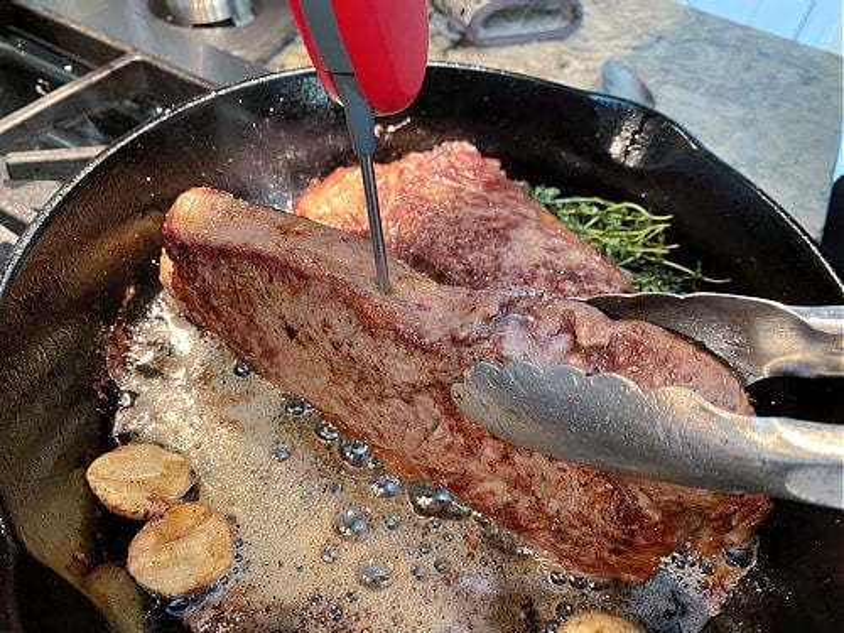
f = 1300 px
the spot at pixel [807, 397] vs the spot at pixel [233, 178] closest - the spot at pixel [807, 397]
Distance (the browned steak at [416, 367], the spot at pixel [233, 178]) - 138 mm
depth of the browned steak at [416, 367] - 373 mm
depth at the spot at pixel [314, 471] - 413 mm
